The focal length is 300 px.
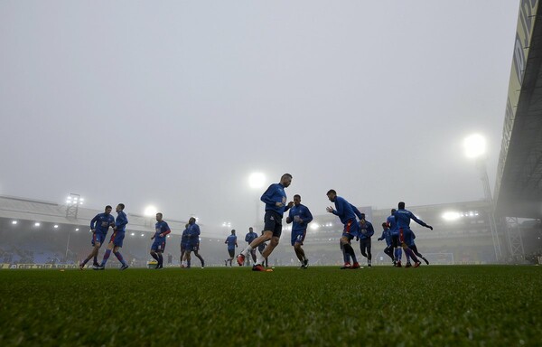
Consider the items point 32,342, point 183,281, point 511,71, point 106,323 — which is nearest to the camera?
point 32,342

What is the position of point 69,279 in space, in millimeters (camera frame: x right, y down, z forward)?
(-2895, 1522, 4289)

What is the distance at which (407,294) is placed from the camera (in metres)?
2.51

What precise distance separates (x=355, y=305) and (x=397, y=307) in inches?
9.9

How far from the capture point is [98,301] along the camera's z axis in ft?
6.93

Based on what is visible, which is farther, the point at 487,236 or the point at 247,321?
the point at 487,236

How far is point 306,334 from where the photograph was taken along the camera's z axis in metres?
1.25

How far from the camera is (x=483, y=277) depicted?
169 inches

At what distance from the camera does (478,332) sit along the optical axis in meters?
1.25

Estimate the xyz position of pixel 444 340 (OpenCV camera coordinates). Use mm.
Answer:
(664, 637, 1143)

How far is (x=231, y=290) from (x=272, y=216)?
3805mm

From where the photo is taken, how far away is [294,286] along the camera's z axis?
10.3 feet

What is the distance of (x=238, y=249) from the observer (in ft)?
209

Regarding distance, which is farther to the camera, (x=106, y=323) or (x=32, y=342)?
(x=106, y=323)

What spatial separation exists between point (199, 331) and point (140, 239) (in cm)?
5216

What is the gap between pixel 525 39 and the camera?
9.59 m

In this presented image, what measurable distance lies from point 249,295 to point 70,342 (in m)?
1.54

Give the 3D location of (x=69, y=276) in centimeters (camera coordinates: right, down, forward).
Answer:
(-343, 176, 508)

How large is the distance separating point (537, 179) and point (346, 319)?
1175 inches

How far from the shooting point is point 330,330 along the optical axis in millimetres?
1305

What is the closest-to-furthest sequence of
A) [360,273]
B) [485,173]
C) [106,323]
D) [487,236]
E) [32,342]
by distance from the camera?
[32,342], [106,323], [360,273], [485,173], [487,236]

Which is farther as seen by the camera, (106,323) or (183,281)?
(183,281)

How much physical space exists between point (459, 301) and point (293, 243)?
706 cm
